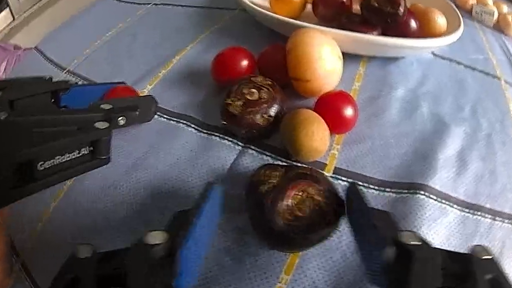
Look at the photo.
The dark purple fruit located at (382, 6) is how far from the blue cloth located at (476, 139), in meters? The vector from the blue cloth located at (476, 139) to the dark purple fruit located at (382, 6) has a length of 0.126m.
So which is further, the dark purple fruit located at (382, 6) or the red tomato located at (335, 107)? Comparing how far the dark purple fruit located at (382, 6) and the red tomato located at (335, 107) are from the camera, the farther is the dark purple fruit.
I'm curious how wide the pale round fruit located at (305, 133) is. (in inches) To fit around the pale round fruit located at (305, 133), the fingers should spread 1.0in.
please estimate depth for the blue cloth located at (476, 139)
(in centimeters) From the lens, the blue cloth located at (476, 139) is about 15.6cm away.
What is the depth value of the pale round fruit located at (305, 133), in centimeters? The z-distance from the camera to the pale round fruit located at (305, 133) is 13.6cm.
